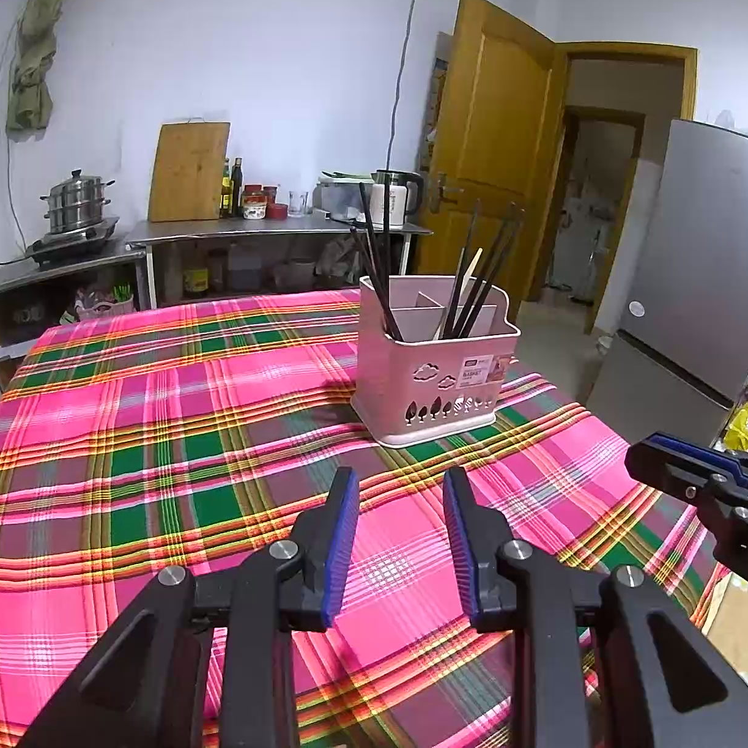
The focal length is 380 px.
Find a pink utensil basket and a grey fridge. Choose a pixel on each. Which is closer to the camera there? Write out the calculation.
Pink utensil basket: pixel (420, 390), depth ≈ 34.6 cm
Grey fridge: pixel (706, 302), depth ≈ 82.5 cm
Compare the depths: 34.6 < 82.5
Closer: pink utensil basket
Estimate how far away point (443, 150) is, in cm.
142.3
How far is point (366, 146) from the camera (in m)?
1.593
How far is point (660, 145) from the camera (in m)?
1.966
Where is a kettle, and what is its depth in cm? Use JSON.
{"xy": [420, 188], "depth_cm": 139.0}
